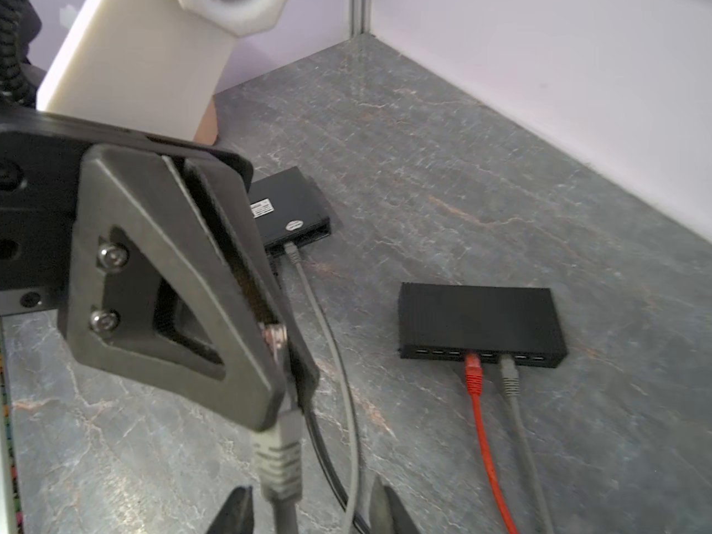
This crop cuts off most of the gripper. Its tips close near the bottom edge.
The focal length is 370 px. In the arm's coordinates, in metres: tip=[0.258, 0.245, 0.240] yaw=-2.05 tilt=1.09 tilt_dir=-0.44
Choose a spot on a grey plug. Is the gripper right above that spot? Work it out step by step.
Grey plug: pixel (278, 453)
Where the gripper would land: (306, 508)
Error right in the image ≈ -0.007 m
Error up in the image ≈ 0.011 m
Image right, in the arm's axes = (cos(yaw), sin(yaw)) = (cos(-2.05), sin(-2.05)) = (-0.461, -0.887)
Image up, in the arm's axes = (-sin(yaw), cos(yaw)) = (0.887, -0.461)
Move = error right × image right + error up × image up = -0.007 × (-0.461, -0.887) + 0.011 × (0.887, -0.461) = (0.013, 0.001) m
Target = tip + move = (0.258, 0.245) + (0.013, 0.001) = (0.271, 0.246) m
Distance to move = √(0.013² + 0.001²) = 0.013 m
Lined up (within 0.02 m)? 0.013 < 0.02, so yes
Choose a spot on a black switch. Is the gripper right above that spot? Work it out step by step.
Black switch: pixel (478, 321)
Where the gripper would land: (306, 508)
Error right in the image ≈ 0.142 m
Error up in the image ≈ 0.166 m
Image right, in the arm's axes = (cos(yaw), sin(yaw)) = (cos(-2.05), sin(-2.05)) = (-0.461, -0.887)
Image up, in the arm's axes = (-sin(yaw), cos(yaw)) = (0.887, -0.461)
Move = error right × image right + error up × image up = 0.142 × (-0.461, -0.887) + 0.166 × (0.887, -0.461) = (0.082, -0.202) m
Target = tip + move = (0.258, 0.245) + (0.082, -0.202) = (0.340, 0.043) m
Distance to move = √(0.082² + (-0.202)²) = 0.218 m
Lined up (within 0.02 m)? 0.218 ≥ 0.02, so no
